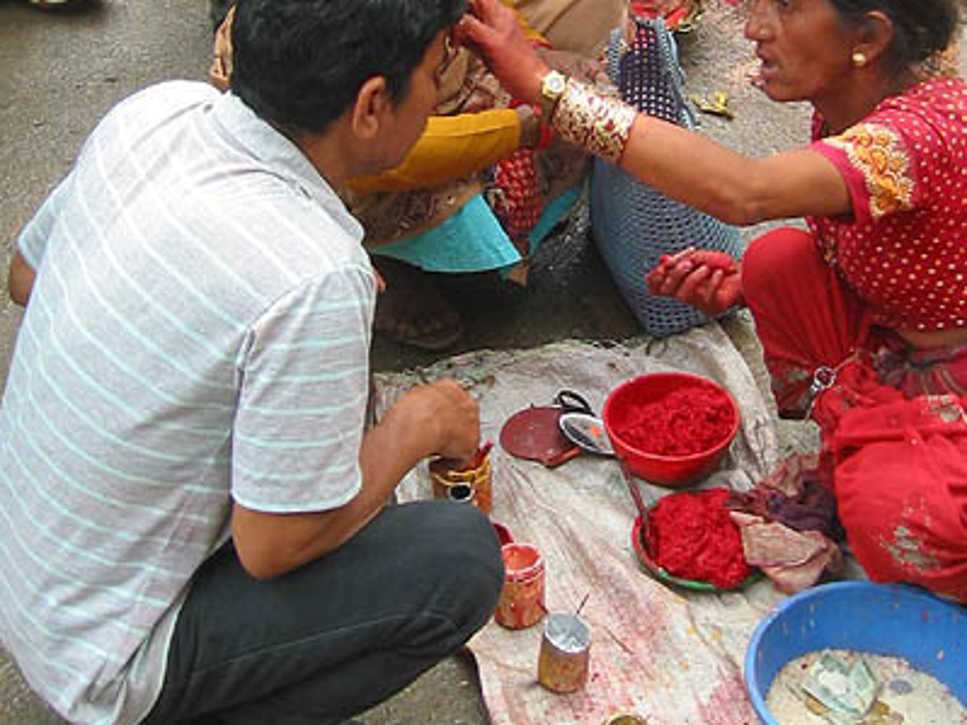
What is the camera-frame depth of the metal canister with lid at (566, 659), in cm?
249.4
